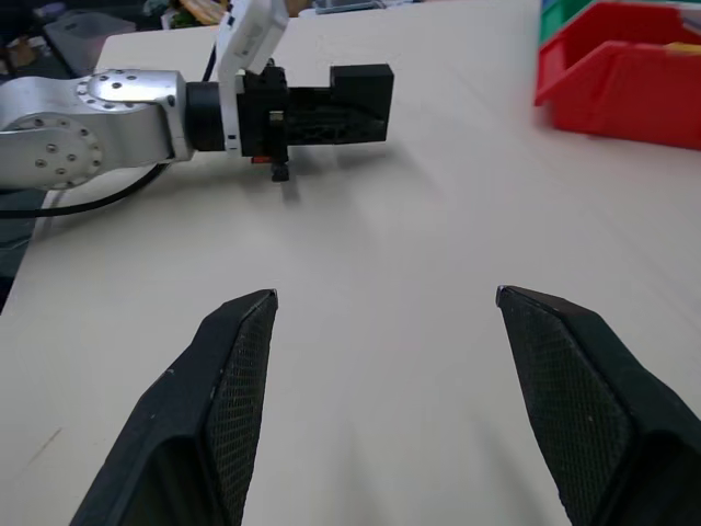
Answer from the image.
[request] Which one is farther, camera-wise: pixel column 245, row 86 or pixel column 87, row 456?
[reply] Pixel column 245, row 86
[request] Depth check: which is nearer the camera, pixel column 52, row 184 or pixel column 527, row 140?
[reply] Pixel column 52, row 184
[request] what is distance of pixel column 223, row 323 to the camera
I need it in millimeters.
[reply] About 77 millimeters
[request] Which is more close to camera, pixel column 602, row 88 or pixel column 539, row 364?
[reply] Pixel column 539, row 364
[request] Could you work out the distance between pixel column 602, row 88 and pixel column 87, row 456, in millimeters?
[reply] About 436 millimeters
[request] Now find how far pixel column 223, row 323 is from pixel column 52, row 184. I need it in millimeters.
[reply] About 279 millimeters
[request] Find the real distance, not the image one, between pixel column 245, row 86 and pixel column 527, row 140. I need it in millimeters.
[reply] About 245 millimeters
